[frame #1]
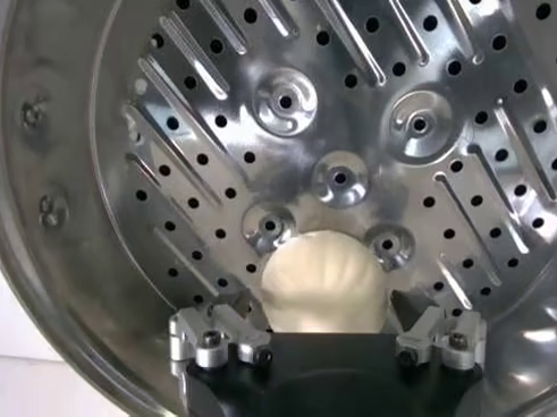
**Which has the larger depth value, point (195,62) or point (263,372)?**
Point (195,62), I'd say.

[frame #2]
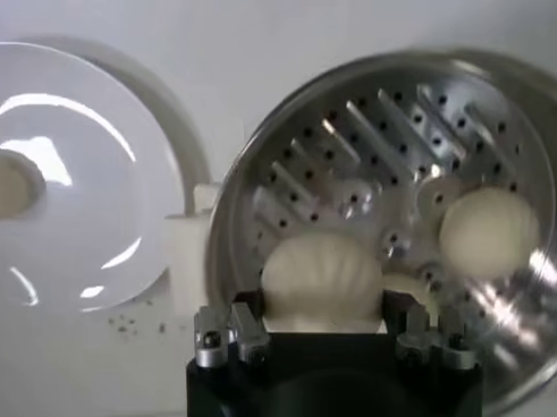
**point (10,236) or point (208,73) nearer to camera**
Point (208,73) is nearer.

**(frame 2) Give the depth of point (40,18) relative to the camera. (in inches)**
15.5 in or so.

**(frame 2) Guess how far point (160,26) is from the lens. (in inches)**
15.3 in from the camera.

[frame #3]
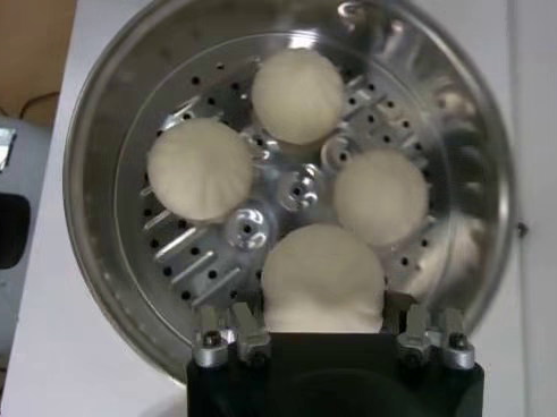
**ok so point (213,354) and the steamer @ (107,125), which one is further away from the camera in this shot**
the steamer @ (107,125)

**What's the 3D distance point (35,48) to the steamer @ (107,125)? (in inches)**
Roughly 43.9 in in a straight line.

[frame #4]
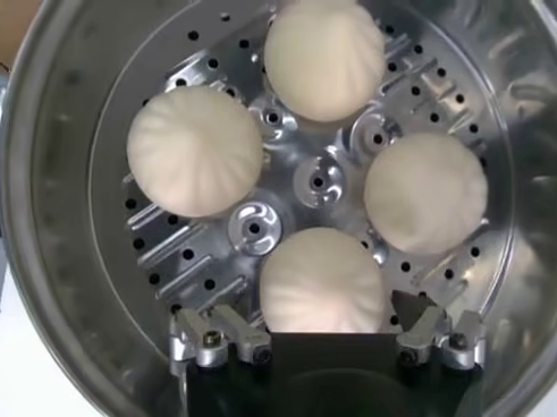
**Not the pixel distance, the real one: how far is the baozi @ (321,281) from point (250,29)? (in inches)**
Approximately 6.8 in.

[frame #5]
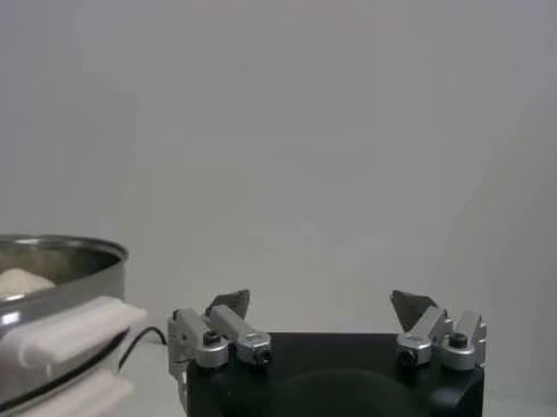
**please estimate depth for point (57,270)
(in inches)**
17.3 in from the camera.

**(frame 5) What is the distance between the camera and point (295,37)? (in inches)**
Estimated at 22.2 in.

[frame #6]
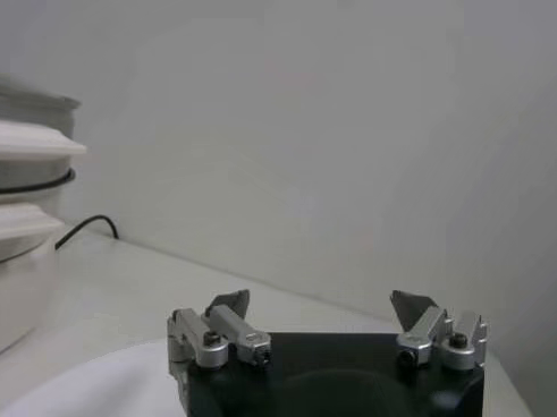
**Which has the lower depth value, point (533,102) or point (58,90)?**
Going with point (533,102).

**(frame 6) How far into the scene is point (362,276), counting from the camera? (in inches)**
Around 21.7 in.

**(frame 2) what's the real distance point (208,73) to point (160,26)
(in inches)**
Best guess: 2.5 in.

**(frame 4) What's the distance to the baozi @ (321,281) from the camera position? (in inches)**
7.5 in from the camera.

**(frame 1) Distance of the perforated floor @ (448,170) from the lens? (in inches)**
Around 8.0 in.

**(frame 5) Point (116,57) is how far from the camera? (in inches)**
Roughly 25.8 in.

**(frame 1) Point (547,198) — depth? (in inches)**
It's 7.9 in away.

